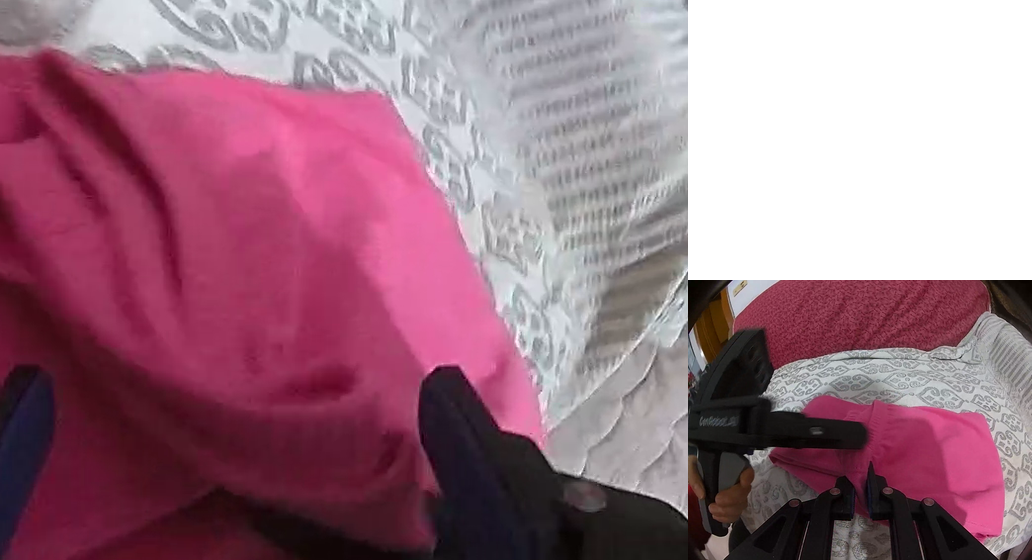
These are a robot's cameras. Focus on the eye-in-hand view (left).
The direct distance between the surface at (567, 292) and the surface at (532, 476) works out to 45.7 cm.
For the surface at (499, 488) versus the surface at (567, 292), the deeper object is the surface at (567, 292).
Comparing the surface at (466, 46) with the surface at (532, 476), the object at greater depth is the surface at (466, 46).
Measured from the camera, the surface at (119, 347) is 11.7 cm away.
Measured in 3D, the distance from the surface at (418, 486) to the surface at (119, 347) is 6.9 cm.
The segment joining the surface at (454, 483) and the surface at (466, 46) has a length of 41.2 cm.
